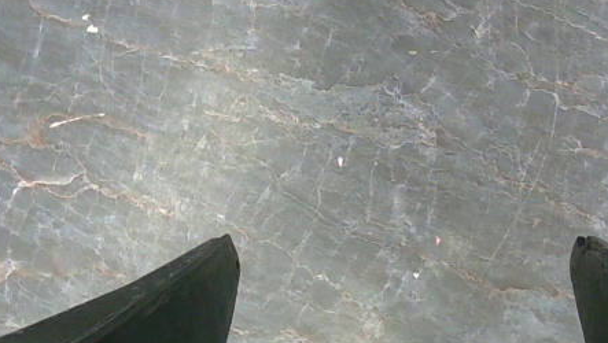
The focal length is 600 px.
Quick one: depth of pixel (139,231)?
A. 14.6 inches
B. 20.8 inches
A
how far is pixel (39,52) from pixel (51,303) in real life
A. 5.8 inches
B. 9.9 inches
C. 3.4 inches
A
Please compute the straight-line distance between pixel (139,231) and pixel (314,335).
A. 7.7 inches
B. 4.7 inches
B
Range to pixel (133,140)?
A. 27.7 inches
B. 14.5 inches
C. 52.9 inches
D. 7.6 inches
B
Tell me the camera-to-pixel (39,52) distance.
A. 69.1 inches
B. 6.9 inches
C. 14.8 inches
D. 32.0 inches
C
